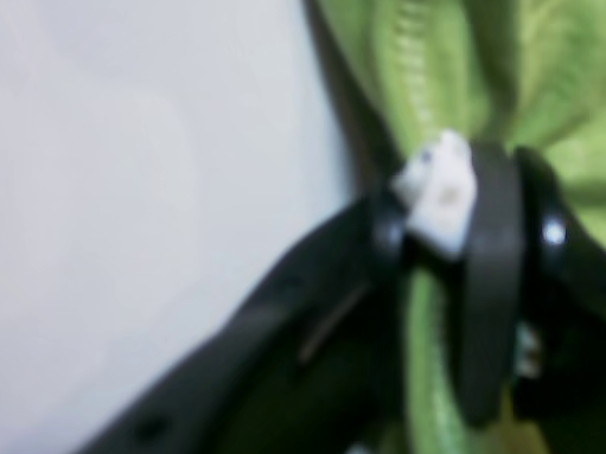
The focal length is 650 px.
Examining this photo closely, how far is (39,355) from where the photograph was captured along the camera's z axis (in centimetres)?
9.5

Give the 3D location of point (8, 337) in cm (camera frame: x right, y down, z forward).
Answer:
(-3.7, 1.4, 9.3)

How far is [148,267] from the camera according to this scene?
0.099 m

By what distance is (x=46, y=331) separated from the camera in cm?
9.5

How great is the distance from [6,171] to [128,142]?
0.59 inches

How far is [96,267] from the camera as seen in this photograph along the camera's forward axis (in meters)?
0.097

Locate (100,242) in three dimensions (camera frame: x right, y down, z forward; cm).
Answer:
(-2.7, 0.2, 9.7)

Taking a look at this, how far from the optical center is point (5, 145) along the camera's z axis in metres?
0.091

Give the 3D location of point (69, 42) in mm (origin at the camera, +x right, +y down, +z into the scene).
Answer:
(-29, -24, 93)

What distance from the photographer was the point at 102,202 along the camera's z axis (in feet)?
0.317

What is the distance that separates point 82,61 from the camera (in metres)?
0.094

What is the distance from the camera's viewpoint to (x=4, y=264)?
92 millimetres

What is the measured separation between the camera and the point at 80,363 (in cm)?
9.7
